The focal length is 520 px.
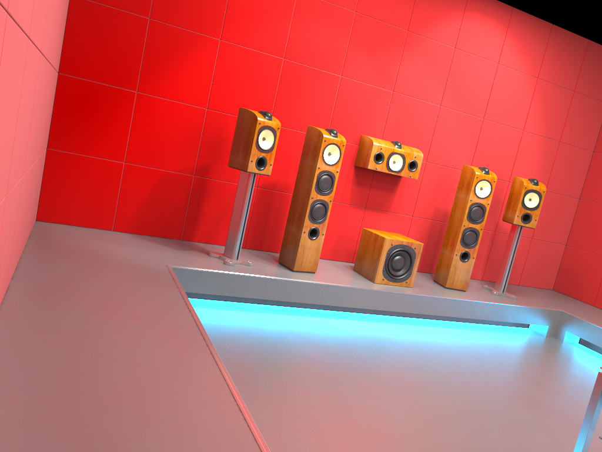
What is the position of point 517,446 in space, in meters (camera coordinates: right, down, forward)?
(0.99, 1.01, 2.39)

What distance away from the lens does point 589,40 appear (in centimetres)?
505

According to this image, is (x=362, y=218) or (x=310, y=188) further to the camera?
(x=362, y=218)

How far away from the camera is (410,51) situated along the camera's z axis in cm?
435

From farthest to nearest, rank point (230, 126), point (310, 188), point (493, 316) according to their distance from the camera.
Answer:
point (493, 316) > point (230, 126) > point (310, 188)

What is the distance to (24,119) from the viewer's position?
1.87m

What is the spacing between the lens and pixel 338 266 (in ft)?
14.0

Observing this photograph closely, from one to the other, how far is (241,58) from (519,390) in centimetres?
291

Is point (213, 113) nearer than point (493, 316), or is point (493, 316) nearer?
point (213, 113)

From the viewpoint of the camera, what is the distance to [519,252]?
17.4 ft

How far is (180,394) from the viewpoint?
5.52 ft

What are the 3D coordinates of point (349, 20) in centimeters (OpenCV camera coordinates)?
(38, -161, 409)

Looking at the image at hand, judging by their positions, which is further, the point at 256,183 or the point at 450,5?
the point at 450,5

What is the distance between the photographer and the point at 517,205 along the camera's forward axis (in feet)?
14.7

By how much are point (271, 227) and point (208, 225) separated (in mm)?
518

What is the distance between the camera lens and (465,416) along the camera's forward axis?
2593 mm

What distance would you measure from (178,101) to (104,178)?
2.47 feet

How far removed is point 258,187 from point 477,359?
2.02 metres

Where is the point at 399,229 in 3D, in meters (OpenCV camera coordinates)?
(0.88, 0.03, 4.68)

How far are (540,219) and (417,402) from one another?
134 inches

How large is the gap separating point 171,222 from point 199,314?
98 centimetres

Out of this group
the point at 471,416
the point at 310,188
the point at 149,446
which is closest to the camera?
the point at 149,446

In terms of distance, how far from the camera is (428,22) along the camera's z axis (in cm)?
435
